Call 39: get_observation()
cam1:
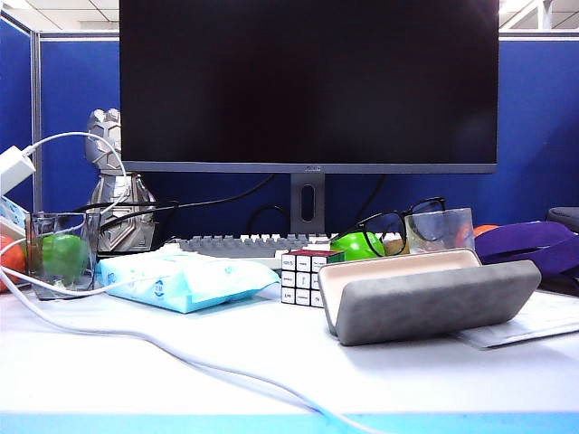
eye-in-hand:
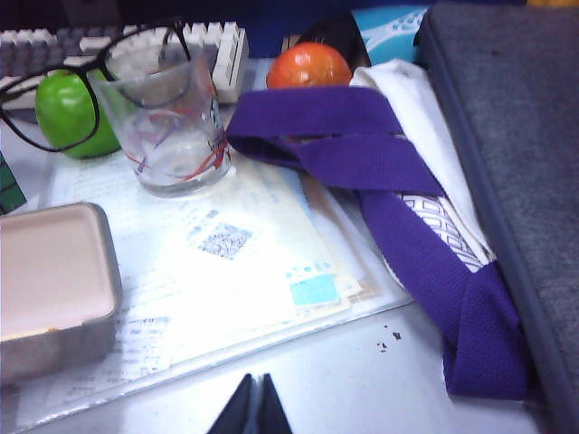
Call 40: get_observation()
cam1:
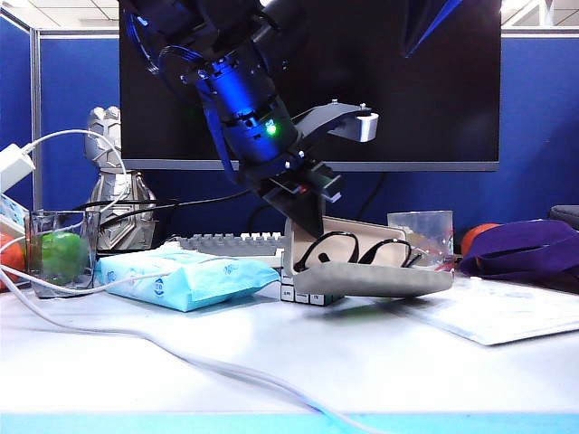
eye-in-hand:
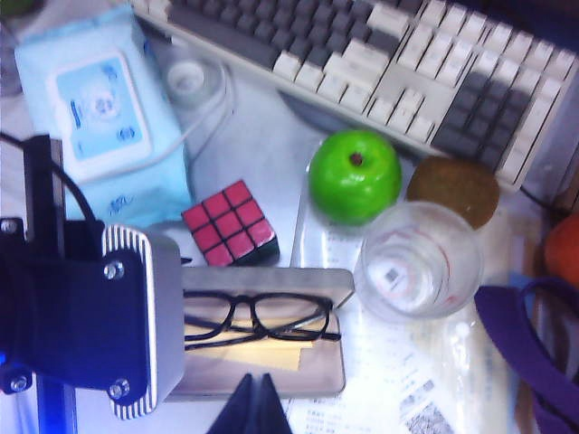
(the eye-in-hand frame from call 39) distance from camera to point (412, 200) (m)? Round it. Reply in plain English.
I'd estimate 0.23 metres.

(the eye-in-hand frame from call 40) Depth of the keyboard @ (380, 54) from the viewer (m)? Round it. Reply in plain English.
About 0.38 metres.

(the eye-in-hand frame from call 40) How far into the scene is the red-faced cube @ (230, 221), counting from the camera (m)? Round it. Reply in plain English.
That's 0.32 metres.

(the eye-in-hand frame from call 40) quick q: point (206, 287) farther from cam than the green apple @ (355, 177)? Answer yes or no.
No.

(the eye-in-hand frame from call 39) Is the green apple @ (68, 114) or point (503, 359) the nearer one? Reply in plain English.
Point (503, 359) is nearer the lens.

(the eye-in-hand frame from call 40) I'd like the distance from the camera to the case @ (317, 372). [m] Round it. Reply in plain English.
Roughly 0.34 metres from the viewpoint.

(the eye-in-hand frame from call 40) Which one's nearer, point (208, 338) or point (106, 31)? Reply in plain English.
point (208, 338)

